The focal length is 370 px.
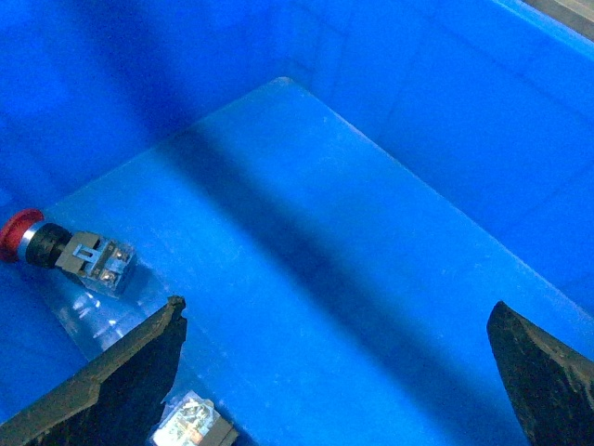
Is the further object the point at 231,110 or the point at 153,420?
the point at 231,110

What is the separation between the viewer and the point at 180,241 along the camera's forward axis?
29.7 cm

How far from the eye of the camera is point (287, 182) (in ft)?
1.10

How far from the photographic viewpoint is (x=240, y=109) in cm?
36.8

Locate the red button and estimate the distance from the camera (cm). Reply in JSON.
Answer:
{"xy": [65, 250], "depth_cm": 24.7}

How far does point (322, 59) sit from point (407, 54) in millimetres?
95

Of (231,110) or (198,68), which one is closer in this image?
(198,68)

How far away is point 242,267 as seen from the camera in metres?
0.29

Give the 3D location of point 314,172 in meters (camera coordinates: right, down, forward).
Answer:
(0.011, -0.057, 0.343)

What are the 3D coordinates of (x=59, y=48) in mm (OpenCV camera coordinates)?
(-146, -111, 219)

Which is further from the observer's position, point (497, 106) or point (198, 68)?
point (198, 68)

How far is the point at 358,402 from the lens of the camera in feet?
0.84

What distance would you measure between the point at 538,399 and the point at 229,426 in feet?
0.63

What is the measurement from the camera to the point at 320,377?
0.26 m

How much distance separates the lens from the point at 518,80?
235 mm

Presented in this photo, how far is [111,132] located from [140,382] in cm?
26.6

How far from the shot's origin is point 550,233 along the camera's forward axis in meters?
0.28

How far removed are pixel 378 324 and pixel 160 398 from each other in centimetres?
21.9
